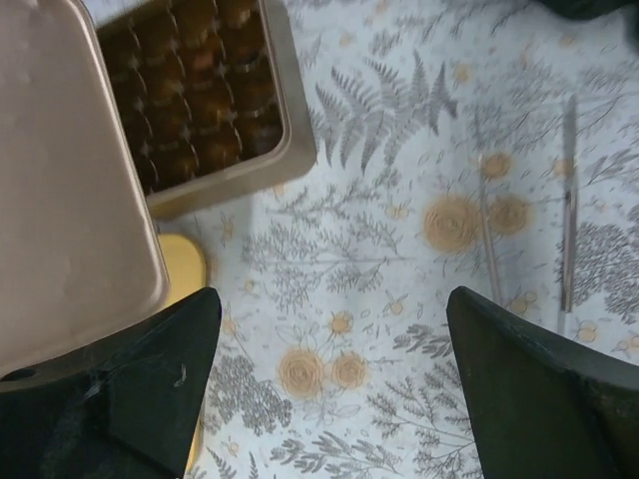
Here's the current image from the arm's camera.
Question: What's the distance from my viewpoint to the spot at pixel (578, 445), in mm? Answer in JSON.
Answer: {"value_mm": 67}

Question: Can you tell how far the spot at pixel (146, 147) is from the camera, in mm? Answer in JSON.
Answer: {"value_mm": 389}

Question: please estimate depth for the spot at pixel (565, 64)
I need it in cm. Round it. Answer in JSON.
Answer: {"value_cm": 31}

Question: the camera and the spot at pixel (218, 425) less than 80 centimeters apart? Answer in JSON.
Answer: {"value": true}

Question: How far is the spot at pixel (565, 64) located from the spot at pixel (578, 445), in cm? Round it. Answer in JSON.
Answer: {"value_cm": 33}

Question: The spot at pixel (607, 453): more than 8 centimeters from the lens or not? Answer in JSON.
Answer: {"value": false}

